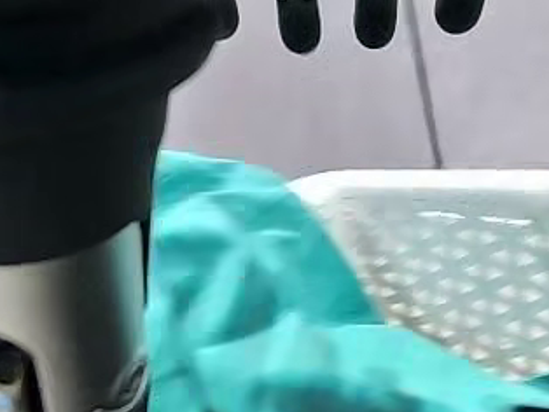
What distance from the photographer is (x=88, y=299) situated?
0.222 ft

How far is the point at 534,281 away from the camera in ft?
0.669

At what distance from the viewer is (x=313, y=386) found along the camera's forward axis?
0.425ft

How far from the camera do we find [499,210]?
0.658 feet

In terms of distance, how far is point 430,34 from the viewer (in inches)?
20.07

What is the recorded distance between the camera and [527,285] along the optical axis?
0.206 metres

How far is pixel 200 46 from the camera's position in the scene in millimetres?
62

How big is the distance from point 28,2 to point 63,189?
2.0 cm

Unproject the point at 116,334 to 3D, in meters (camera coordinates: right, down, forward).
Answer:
(-0.020, 0.016, 0.073)

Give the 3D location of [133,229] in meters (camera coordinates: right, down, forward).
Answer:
(-0.017, 0.003, 0.070)

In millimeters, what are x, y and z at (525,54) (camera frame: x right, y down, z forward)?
(221, -133, 460)

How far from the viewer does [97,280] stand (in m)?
0.067

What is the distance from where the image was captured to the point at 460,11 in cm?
15.5

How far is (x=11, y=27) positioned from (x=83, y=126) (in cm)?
1.1
